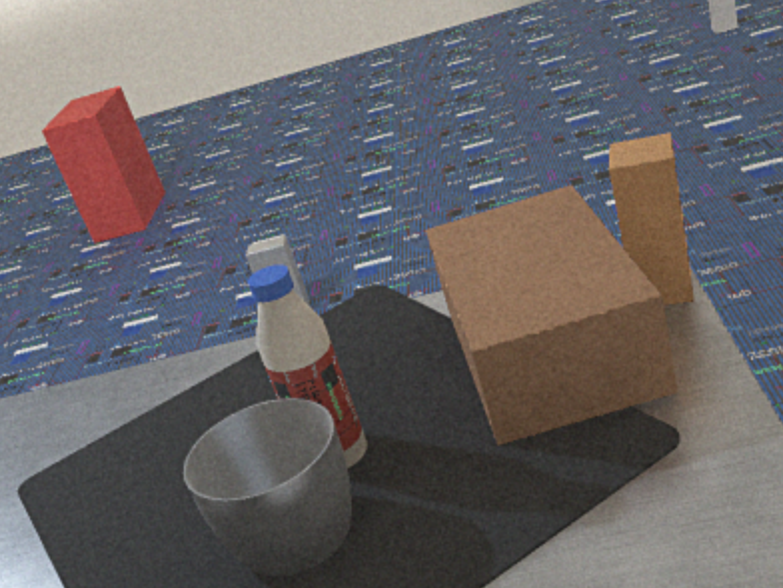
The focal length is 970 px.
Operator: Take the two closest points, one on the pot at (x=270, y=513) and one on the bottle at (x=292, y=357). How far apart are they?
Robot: ~1.0 centimeters
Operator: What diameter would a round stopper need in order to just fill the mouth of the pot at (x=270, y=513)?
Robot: ~10.2 centimeters
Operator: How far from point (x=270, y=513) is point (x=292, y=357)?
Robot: ~12.1 centimeters
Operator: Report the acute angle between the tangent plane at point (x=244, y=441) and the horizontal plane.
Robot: ~87 deg
